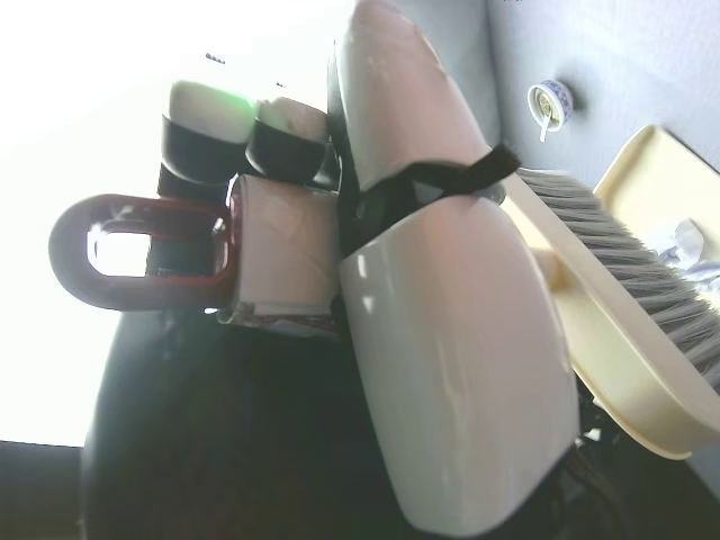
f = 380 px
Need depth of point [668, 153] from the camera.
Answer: Point [668, 153] sits about 26 cm away.
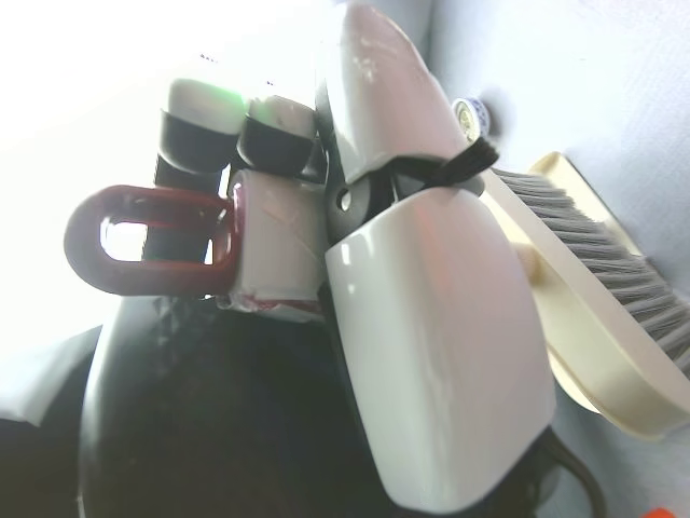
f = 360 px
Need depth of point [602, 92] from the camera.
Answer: Point [602, 92] sits about 21 cm away.
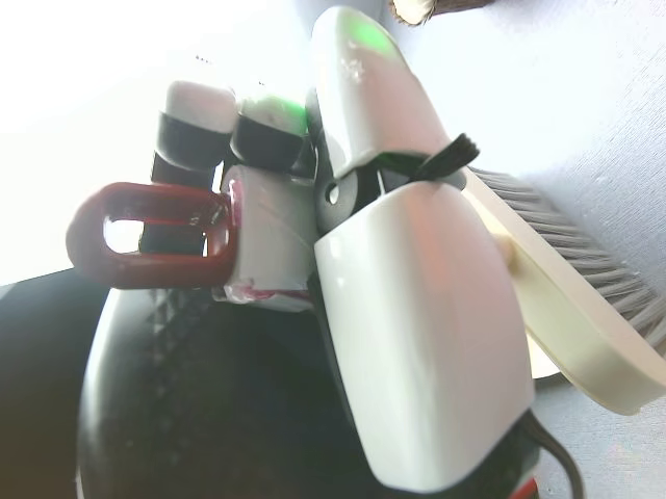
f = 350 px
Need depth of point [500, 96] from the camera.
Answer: Point [500, 96] sits about 26 cm away.
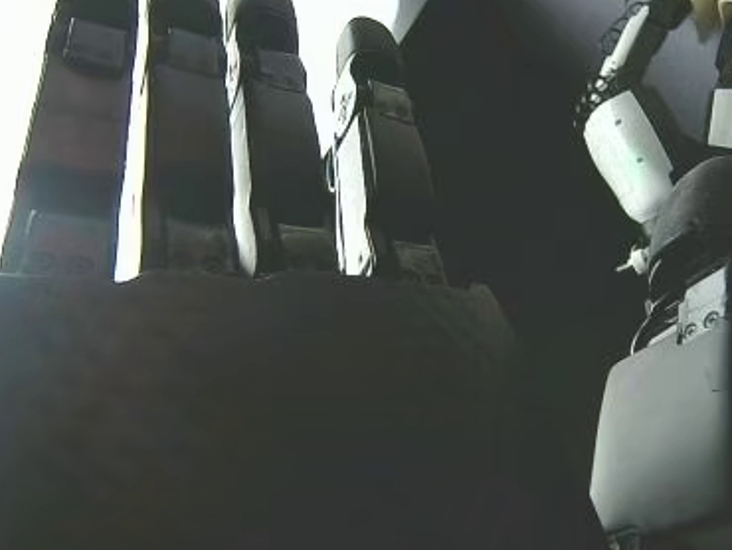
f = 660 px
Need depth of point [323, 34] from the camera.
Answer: Point [323, 34] sits about 69 cm away.
